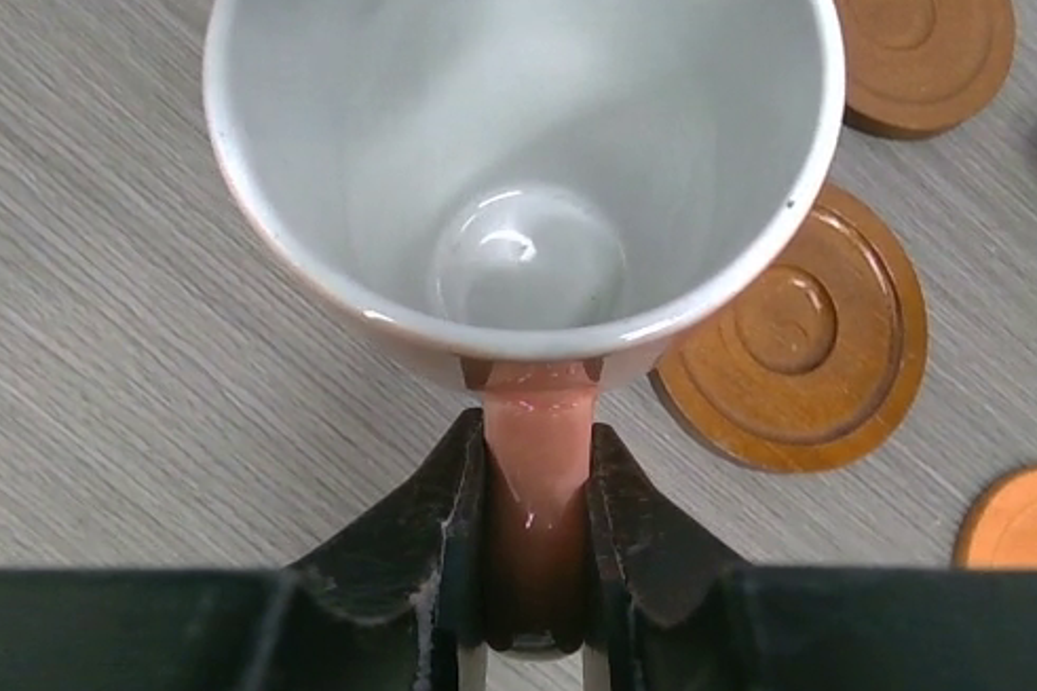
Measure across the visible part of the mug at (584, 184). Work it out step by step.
Physical size ≈ 7.0 cm
Edges: (351, 319), (840, 38)
Size in the image = √((840 - 351)² + (319 - 38)²) = 564 px
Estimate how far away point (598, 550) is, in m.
0.088
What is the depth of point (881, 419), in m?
0.291
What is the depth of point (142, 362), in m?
0.250
